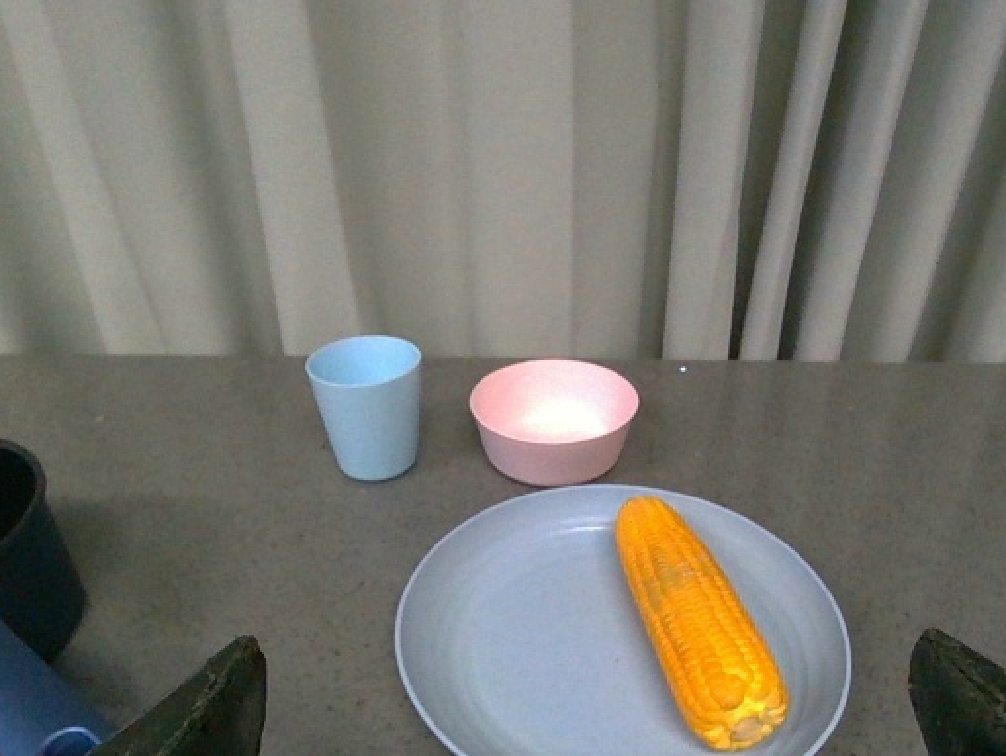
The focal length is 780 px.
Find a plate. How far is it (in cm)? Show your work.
Pixel: (531, 674)
Opposite edges: (396, 652), (850, 652)
Size in the image = 850 - 396 = 454 px
Physical size ≈ 22.0 cm
Depth = focal length * physical size / size in the image = 780 * 22.0 / 454 = 37.8 cm
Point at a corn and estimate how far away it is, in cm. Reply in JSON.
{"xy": [723, 674], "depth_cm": 33.7}
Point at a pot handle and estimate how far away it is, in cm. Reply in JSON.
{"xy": [32, 715], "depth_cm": 27.6}
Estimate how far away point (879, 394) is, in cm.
65.6
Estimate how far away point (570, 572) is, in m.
0.458
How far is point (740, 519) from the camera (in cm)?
46.1
